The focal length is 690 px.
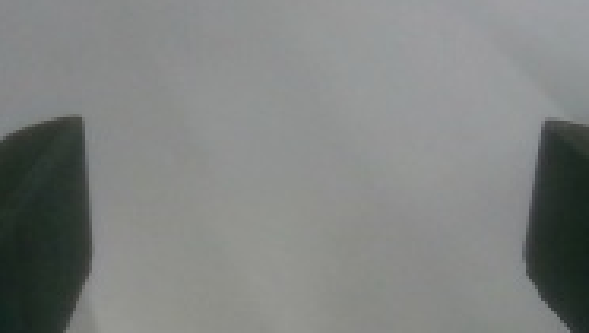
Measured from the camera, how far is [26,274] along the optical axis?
75mm

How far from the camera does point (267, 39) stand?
0.270 m

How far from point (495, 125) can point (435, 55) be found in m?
0.036

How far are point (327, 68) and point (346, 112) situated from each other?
0.021 meters

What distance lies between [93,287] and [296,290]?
0.065m

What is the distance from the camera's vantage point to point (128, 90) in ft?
0.850

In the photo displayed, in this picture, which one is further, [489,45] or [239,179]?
[489,45]

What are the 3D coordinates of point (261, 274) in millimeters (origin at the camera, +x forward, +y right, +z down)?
(222, -11, 34)

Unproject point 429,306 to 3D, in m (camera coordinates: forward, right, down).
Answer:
(0.216, 0.040, 0.042)

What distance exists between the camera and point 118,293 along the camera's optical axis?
8.65 inches

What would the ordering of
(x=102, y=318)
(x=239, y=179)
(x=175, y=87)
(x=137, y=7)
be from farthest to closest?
(x=137, y=7) > (x=175, y=87) > (x=239, y=179) > (x=102, y=318)

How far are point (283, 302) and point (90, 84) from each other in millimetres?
114

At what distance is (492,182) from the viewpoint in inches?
9.31

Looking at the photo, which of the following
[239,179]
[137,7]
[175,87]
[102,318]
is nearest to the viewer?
[102,318]

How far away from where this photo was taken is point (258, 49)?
0.267m

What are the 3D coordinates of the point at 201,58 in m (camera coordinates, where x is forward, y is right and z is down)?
(0.266, -0.037, -0.042)

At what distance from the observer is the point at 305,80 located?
0.850ft

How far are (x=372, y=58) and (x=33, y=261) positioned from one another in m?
0.202

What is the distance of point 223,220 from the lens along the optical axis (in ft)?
0.760

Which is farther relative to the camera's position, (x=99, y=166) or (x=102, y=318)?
(x=99, y=166)

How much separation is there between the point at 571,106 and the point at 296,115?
98 millimetres

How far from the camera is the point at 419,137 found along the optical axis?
24.6 cm

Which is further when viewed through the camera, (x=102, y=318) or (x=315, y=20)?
(x=315, y=20)
